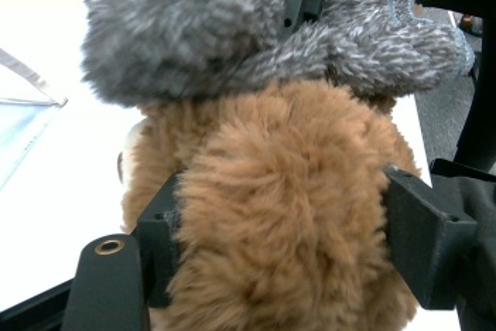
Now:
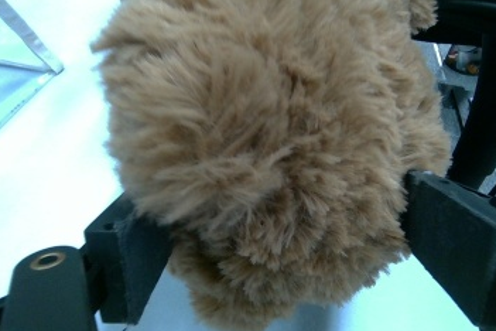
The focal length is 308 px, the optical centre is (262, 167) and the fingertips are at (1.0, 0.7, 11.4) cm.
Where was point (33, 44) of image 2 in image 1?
[37, 82]
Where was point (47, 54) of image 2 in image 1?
[50, 89]
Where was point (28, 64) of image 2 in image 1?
[36, 100]
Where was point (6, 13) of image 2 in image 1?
[8, 62]
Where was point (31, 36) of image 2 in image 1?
[34, 76]
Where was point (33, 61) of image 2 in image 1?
[39, 97]
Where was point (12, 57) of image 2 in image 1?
[20, 96]
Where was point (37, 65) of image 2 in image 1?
[43, 100]
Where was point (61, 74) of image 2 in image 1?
[66, 105]
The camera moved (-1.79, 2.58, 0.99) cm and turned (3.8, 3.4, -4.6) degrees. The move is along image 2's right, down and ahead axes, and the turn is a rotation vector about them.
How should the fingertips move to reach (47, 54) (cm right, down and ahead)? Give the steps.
Same point in image 1: (50, 89)
Lens distortion: small
With the camera's turn undone = (50, 89) rotated by (-3.8, -3.4, 4.6) degrees = (32, 90)
Shift in y = 90 - 54 = 36 px
Pixels from centre = 90 - 167 = -77 px
Depth = (focal length * move down - pixels from centre * move ahead) / shift = (308 * 2.58 - (-77) * 0.99) / 36 = (794.64 - (-76.23)) / 36 = 870.87 / 36 = 24.2 cm
Right of the camera: about -17.2 cm
Down from the camera: about -9.0 cm
From the fingertips = (right, down, depth) - fingertips = (-17.2, -9.0, 24.2) - (1.0, 0.7, 11.4) = (-18.2, -9.7, 12.8) cm
If I closed now, would that point be between the fingertips? no
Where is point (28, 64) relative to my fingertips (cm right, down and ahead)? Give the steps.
Same point in image 1: (36, 100)
Lens distortion: small
With the camera's turn undone = (36, 100) rotated by (-3.8, -3.4, 4.6) degrees = (16, 99)
Shift in y = 99 - 64 = 35 px
Pixels from centre = 99 - 167 = -68 px
Depth = (focal length * move down - pixels from centre * move ahead) / shift = (308 * 2.58 - (-68) * 0.99) / 35 = (794.64 - (-67.32)) / 35 = 861.96 / 35 = 24.6 cm
Right of the camera: about -18.9 cm
Down from the camera: about -8.3 cm
From the fingertips = (right, down, depth) - fingertips = (-18.9, -8.3, 24.6) - (1.0, 0.7, 11.4) = (-19.9, -9.0, 13.2) cm
If I closed now, would that point be between the fingertips? no
